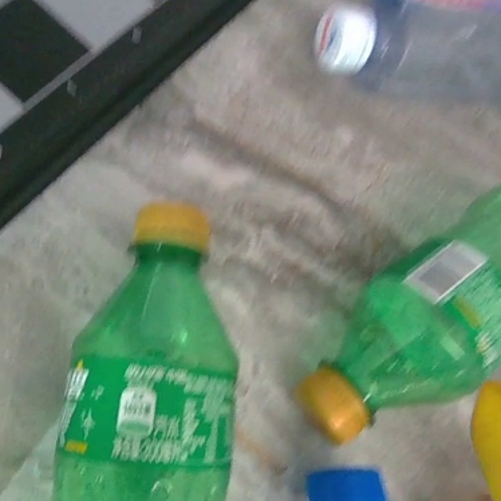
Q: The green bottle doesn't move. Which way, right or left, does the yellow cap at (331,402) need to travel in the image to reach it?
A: Left
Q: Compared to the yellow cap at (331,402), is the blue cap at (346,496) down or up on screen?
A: Down
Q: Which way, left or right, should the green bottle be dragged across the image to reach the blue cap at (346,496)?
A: Right
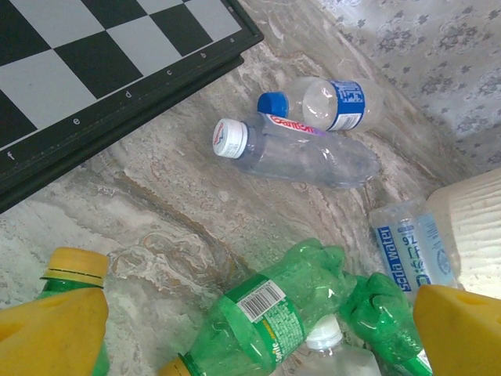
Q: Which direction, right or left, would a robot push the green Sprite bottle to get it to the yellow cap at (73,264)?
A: Left
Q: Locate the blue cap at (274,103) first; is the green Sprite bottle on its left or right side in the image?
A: Right
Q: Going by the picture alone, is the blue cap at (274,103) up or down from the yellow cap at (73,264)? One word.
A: Up
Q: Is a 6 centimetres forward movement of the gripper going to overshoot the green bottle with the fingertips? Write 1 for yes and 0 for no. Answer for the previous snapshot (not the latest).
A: 1
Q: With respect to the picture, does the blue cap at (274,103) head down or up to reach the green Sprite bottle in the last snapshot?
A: Down
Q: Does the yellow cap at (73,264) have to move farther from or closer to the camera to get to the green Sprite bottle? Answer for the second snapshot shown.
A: Farther
